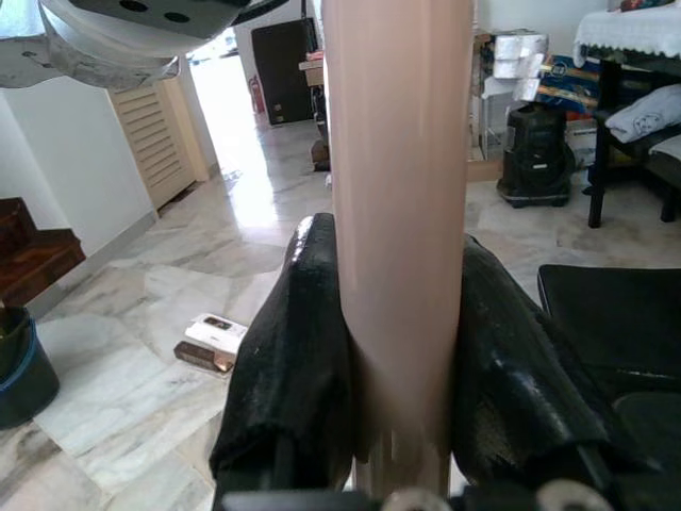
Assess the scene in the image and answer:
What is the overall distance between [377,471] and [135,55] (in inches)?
7.77

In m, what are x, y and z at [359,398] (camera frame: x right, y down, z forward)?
(0.002, 0.021, 0.062)

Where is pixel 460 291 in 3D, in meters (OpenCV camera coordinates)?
(0.018, 0.006, 0.064)

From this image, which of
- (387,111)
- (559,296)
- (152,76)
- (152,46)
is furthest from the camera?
(559,296)

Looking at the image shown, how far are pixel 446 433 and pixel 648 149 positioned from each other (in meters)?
1.286

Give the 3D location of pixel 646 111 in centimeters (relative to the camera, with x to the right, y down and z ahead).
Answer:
(82.1, -38.6, 115.0)

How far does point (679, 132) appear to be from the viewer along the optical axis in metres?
1.054

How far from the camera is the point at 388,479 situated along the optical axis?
6.6 centimetres

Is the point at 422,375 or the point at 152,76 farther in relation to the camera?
the point at 152,76

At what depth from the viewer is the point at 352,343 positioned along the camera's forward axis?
61mm

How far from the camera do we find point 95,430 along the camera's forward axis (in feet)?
3.808

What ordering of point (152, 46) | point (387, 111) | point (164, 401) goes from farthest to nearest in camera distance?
point (164, 401) > point (152, 46) > point (387, 111)

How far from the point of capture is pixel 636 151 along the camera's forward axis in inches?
44.69

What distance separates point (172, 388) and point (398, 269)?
1350 millimetres

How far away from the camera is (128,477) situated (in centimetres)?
101.3

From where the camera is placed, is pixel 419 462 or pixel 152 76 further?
pixel 152 76

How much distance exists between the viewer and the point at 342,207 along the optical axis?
60 mm

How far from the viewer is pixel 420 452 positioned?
0.065 meters

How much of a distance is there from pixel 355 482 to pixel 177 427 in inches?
47.68

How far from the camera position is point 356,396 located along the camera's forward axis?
0.205 ft

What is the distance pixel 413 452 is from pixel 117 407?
139.0cm

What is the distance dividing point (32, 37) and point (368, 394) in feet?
0.716

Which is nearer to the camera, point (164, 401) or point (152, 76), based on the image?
point (152, 76)
